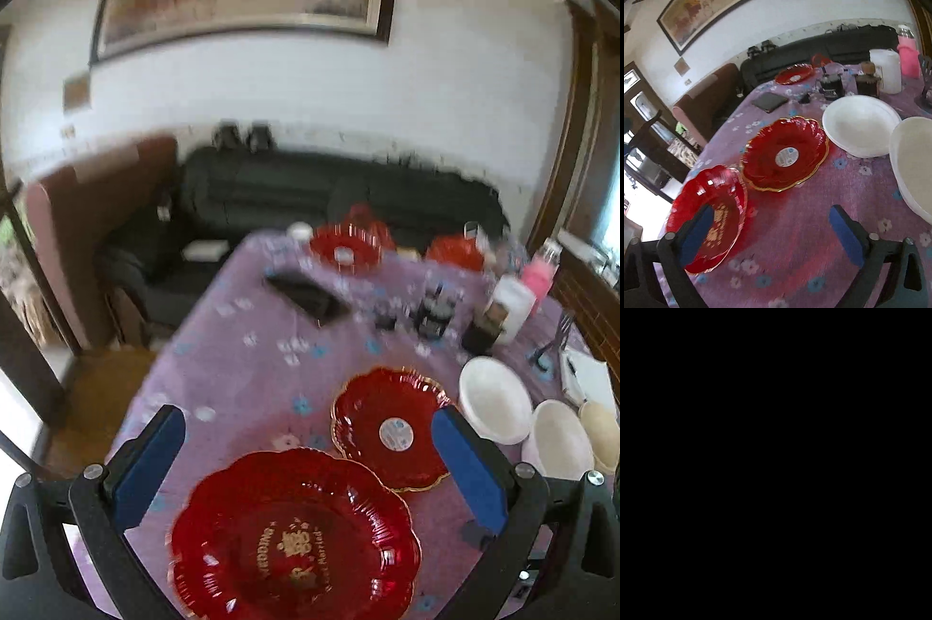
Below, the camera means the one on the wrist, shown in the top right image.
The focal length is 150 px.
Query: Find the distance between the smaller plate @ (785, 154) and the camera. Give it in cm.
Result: Close to 27.3 centimetres.
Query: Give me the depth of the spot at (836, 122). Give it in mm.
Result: Estimated at 222 millimetres.
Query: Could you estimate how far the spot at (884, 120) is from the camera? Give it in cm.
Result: It's roughly 19.0 centimetres from the lens.
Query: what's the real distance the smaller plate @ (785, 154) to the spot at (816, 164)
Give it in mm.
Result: 80 millimetres or so.
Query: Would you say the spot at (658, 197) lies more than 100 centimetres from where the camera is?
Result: yep
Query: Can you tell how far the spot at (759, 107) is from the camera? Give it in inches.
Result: About 18.3 inches from the camera.
